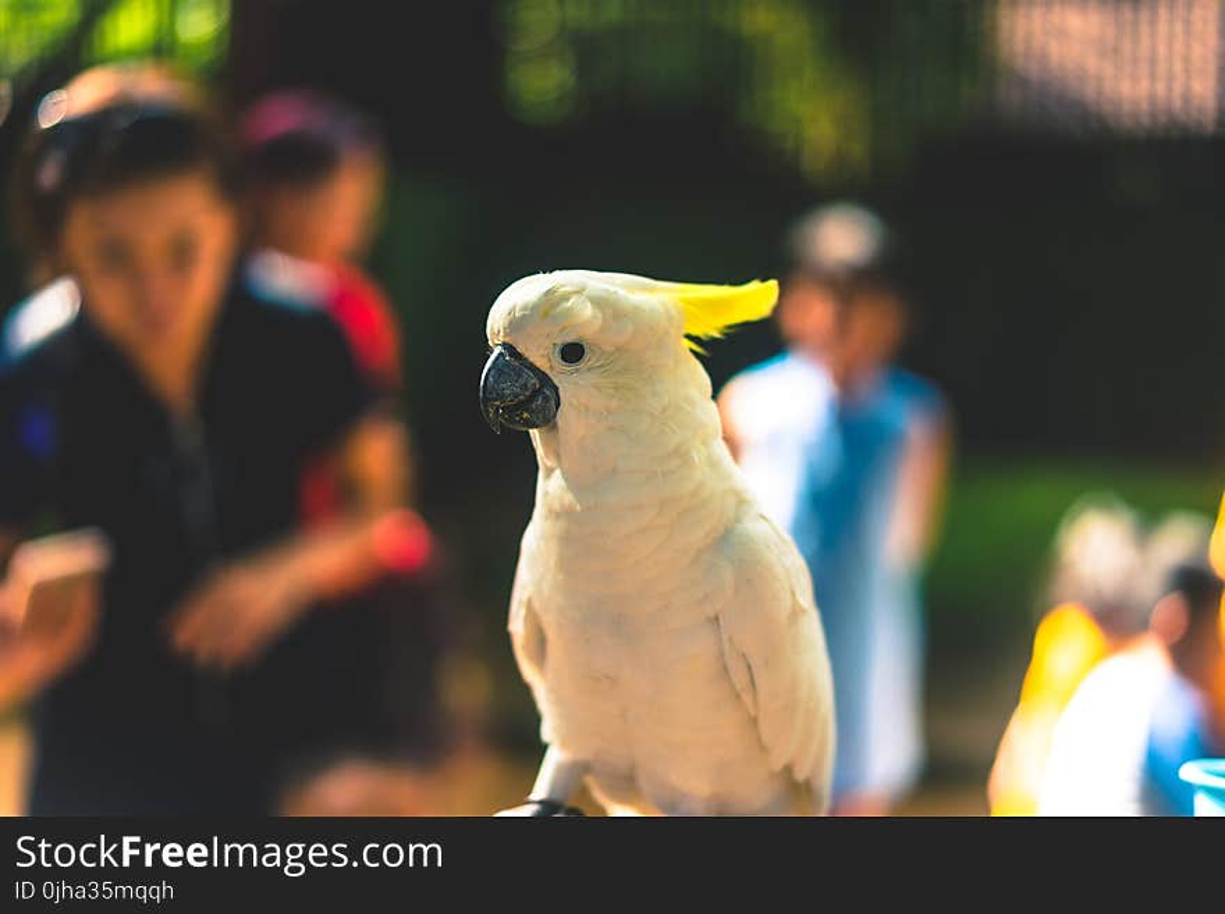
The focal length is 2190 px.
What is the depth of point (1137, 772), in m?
1.460
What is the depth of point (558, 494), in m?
1.211
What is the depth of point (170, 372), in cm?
179.3
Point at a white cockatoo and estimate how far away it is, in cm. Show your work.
Location: (652, 562)
Edge pixels: (581, 270), (714, 813)
Span in pixels = sqrt((714 - 581)^2 + (813 - 270)^2) = 559 px
True span: about 31.4 cm
Depth = focal length * true span / span in pixels = 2190 * 31.4 / 559 = 123.0 cm
